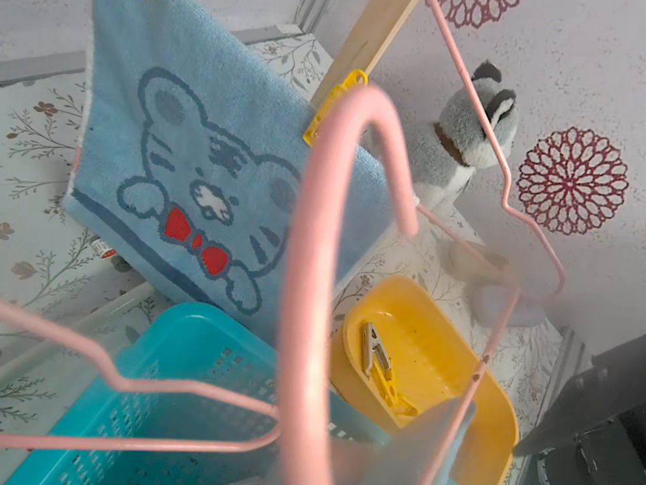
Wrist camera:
1. Tell me the distance from the viewpoint to point (405, 395).
~52.0 cm.
2. Say the depth of point (494, 4).
~68.4 cm.
3. Which is further off, point (547, 185) or point (233, 235)?
Point (547, 185).
4. Camera-wise, point (172, 153) or point (570, 309), which is closer?
Point (172, 153).
5. How much distance separates the camera from point (270, 35)?
~79.4 cm.
6. dist point (494, 4) to point (270, 35)?
~36.8 cm.
7. For the log: distance between point (570, 309) and point (547, 185)?
~23.4 cm.
8. Using depth, how far is point (405, 395) from point (233, 235)?
~28.4 cm.
